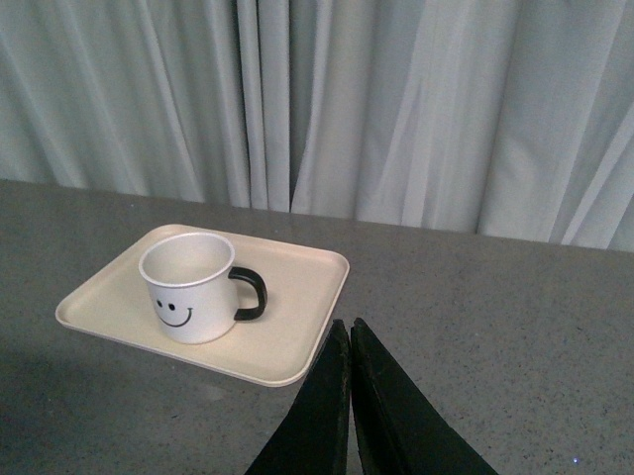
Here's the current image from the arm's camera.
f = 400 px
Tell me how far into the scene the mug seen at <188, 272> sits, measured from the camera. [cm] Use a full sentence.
The camera sees the mug seen at <188, 272> at a depth of 44.7 centimeters.
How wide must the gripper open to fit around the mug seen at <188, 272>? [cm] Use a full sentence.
The mug seen at <188, 272> measures 9.1 centimeters across.
